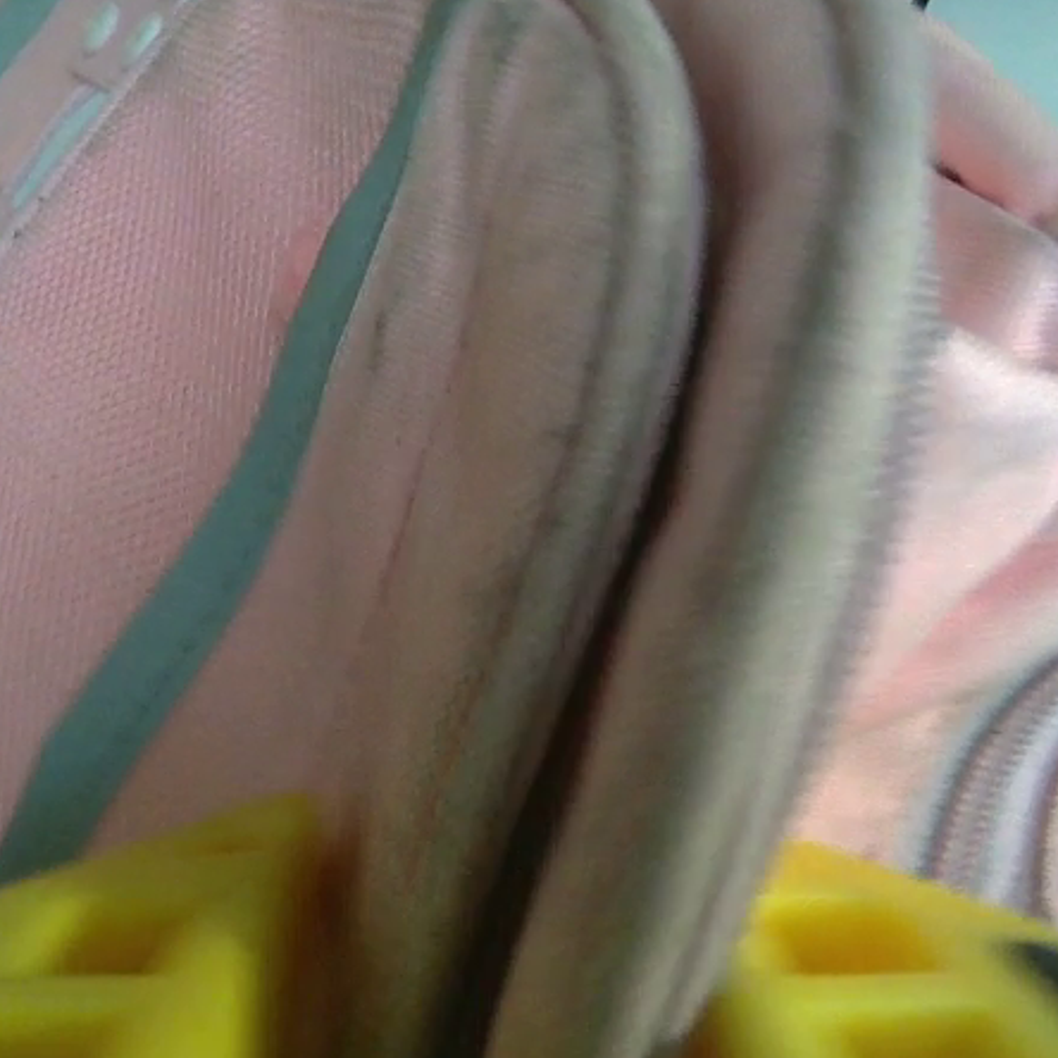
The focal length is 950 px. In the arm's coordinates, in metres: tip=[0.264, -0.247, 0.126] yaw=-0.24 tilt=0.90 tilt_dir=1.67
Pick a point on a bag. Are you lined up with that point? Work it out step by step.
Bag: at (573, 444)
Going straight down, the gripper lands at: (469, 846)
Gap right in the image ~ 0.020 m
Gap up in the image ~ 0.027 m
Image right, in the arm's axes = (cos(yaw), sin(yaw)) = (cos(-0.24), sin(-0.24)) = (0.971, -0.238)
Image up, in the arm's axes = (-sin(yaw), cos(yaw)) = (0.238, 0.971)
Move = gap right * image right + gap up * image up = 0.020 * (0.971, -0.238) + 0.027 * (0.238, 0.971) = (0.026, 0.021) m
New position = tip + move = (0.264, -0.247) + (0.026, 0.021) = (0.290, -0.226) m
Distance to move = sqrt(0.026**2 + 0.021**2) = 0.033 m
Lined up (within 0.02 m)? 0.033 >= 0.02, so no
